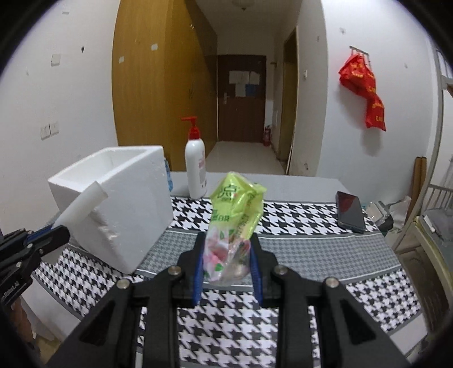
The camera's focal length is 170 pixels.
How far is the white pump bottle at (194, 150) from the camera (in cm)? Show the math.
Actual size ≈ 19.9 cm
Edges: (192, 116), (198, 199)
Size in the image = √((198 - 192)² + (199 - 116)²) = 83 px
Distance = focal length × actual size / size in the image = 170 × 19.9 / 83 = 40.8 cm
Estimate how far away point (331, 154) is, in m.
1.18
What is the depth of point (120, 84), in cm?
114.6
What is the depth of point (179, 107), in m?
1.55
